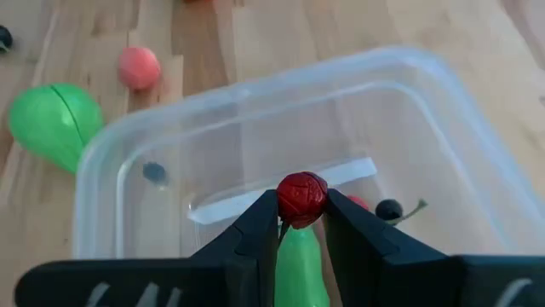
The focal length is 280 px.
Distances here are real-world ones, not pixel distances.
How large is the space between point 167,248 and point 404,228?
0.475 ft

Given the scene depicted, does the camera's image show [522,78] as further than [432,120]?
Yes

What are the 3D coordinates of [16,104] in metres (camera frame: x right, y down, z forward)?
(-0.161, -0.031, 0.169)

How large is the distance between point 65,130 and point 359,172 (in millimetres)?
187

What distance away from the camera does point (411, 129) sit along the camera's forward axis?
190 mm

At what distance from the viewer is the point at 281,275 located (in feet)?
0.448

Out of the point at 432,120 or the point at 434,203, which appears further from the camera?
the point at 434,203

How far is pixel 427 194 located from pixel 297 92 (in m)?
0.105

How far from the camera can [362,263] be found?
0.069 m

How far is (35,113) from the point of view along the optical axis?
166 mm

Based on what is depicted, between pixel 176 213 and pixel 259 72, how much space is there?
0.402 feet

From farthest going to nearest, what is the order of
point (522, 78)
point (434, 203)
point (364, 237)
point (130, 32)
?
point (130, 32), point (522, 78), point (434, 203), point (364, 237)

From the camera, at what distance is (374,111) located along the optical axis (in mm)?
197

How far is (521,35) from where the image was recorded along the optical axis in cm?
21.6

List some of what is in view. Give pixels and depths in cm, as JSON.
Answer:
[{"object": "red berry", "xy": [301, 198], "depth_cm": 9.5}]

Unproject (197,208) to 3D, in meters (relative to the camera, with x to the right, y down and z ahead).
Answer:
(-0.052, 0.035, 0.179)

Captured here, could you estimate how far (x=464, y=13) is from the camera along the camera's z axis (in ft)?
0.750

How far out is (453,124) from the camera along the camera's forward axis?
128 mm
